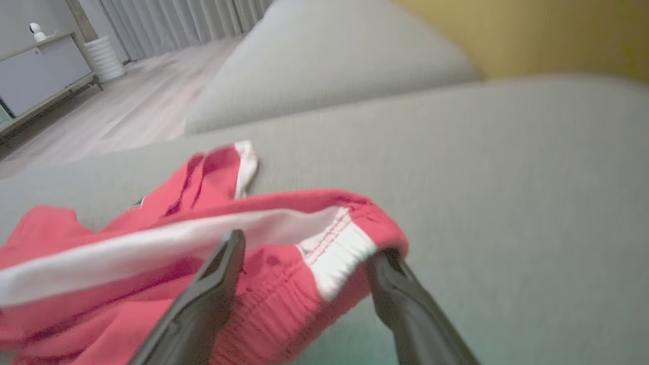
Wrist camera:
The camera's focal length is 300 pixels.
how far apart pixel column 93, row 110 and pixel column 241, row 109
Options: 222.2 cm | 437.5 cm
222.2 cm
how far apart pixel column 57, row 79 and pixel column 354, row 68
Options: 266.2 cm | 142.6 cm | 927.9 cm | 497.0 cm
266.2 cm
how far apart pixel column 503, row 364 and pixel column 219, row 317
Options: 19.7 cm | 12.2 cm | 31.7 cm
12.2 cm
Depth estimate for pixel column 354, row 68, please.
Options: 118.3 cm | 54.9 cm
54.9 cm
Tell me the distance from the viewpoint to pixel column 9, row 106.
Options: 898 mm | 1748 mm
1748 mm
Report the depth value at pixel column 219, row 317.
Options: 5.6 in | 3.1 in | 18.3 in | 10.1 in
3.1 in
